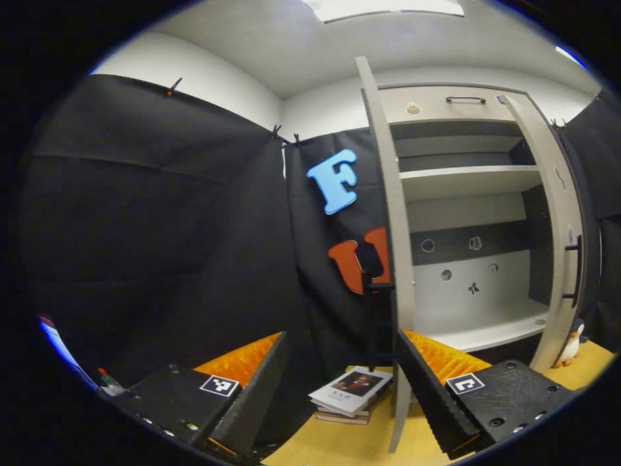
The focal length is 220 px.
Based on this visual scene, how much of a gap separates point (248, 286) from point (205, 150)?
1.986 feet

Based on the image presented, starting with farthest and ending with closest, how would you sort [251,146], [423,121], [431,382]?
[251,146] → [423,121] → [431,382]

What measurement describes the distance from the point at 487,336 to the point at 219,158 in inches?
41.93

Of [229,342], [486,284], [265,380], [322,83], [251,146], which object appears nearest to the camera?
[265,380]

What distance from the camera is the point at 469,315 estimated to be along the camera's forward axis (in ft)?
1.64

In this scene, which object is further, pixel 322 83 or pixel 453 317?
pixel 322 83

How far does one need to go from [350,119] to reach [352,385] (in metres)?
1.77

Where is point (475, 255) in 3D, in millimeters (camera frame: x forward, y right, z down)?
(530, 502, 78)

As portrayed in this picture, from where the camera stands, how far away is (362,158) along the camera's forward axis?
1010 millimetres

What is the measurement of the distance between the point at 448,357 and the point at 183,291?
0.70 meters

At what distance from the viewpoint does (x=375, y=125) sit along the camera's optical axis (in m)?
0.18

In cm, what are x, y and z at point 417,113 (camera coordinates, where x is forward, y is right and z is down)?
(38.1, 22.5, -31.4)

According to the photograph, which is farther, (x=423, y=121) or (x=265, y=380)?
(x=423, y=121)

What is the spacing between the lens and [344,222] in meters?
1.04

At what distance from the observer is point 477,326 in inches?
16.06

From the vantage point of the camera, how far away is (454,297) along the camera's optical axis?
54.9cm

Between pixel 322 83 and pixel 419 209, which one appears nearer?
pixel 419 209

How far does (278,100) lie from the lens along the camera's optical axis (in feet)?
5.44

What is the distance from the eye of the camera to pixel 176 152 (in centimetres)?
59.1

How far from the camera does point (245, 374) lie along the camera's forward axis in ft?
0.29

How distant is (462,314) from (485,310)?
8.8 cm

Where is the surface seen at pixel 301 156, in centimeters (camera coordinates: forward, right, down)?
(114.8, -6.2, -48.2)

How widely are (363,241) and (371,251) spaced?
0.212ft
